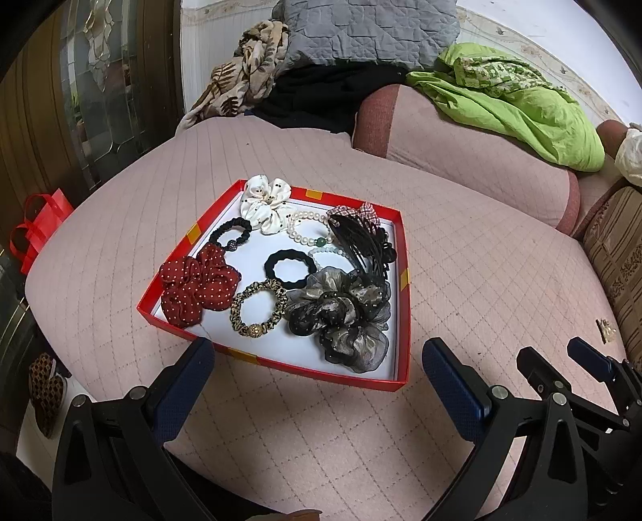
what's the real distance the white scrunchie @ (264, 202) to the red tray @ (404, 280)
[centimeters]

21.0 cm

I want to know how far the red dotted scrunchie @ (197, 289) is from the grey-black gauze scrunchie @ (341, 316). [centimeters]

13.8 cm

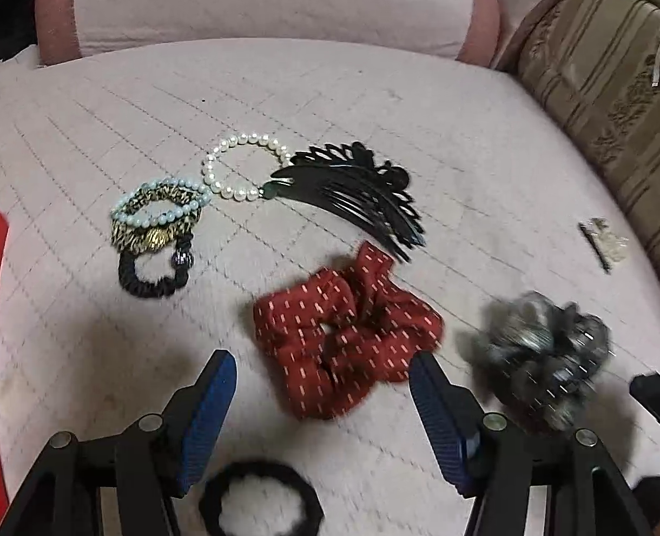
what's the real distance the grey-black scrunchie @ (540, 352) to pixel (295, 208)
[centimeters]

18.8 cm

I want to know how far the black comb @ (359, 190) is from pixel (162, 351). [centimeters]

15.6 cm

